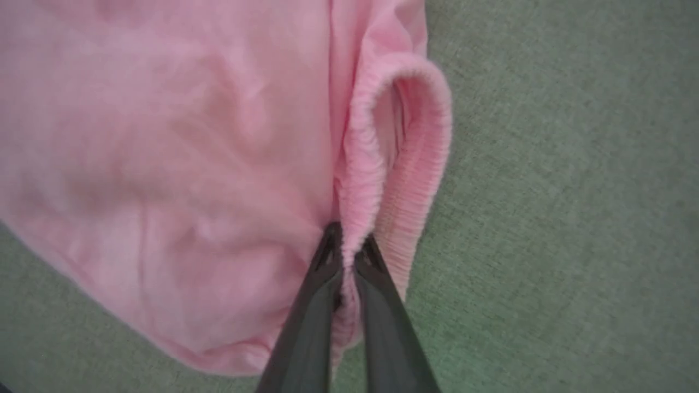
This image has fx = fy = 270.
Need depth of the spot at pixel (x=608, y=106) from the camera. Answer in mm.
117 millimeters
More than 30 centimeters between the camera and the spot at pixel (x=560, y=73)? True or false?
False
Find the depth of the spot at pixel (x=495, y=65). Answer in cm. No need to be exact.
12 centimeters
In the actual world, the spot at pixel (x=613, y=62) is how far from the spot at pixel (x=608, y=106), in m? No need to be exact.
0.02 meters
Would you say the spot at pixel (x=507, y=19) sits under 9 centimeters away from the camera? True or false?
False
